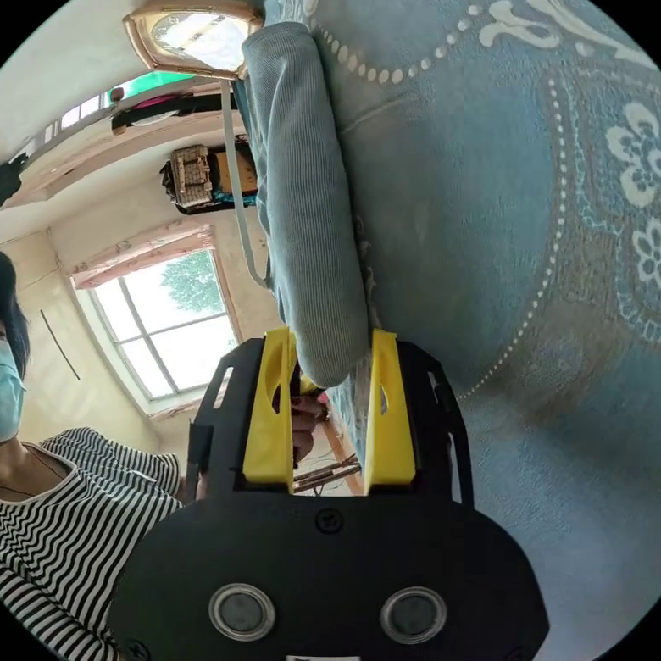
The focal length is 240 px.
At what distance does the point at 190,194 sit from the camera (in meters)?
2.048

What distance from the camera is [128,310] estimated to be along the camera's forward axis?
11.524 ft

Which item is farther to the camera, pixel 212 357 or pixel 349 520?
pixel 212 357

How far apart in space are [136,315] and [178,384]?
6.085 ft

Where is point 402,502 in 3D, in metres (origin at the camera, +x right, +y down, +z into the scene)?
(0.018, 0.042, 0.047)

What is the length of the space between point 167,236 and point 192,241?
407 millimetres

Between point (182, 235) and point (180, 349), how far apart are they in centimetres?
237.7

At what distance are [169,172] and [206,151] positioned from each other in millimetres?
472

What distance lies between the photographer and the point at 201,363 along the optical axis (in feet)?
15.136

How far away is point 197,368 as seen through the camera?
182.20 inches

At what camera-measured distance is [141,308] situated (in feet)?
11.758

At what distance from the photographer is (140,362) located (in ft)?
13.398

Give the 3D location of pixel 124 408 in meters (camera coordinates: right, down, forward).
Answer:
(-4.302, 1.573, 3.691)

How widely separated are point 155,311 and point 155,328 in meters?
0.373

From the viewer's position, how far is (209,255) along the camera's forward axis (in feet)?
11.473

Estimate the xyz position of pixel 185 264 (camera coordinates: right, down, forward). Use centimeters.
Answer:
(-241.9, -110.9, 346.2)

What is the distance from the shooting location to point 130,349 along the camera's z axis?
3869 mm

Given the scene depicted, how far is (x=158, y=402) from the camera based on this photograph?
4506 mm

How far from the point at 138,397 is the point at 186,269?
3148 millimetres
